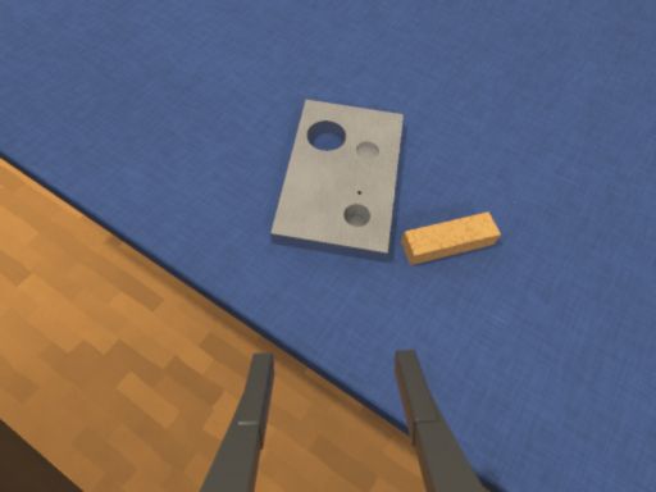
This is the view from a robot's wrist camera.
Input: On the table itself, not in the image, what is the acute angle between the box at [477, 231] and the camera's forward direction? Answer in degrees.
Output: 69
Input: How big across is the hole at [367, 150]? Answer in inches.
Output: 1
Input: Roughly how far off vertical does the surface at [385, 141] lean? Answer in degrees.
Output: 89
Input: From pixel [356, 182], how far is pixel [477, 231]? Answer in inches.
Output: 5
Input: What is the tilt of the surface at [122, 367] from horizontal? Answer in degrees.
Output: 0
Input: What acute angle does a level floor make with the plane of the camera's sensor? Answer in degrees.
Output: 29
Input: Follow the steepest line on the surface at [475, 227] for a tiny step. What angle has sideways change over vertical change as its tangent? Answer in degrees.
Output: 90
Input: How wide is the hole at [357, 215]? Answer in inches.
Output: 1
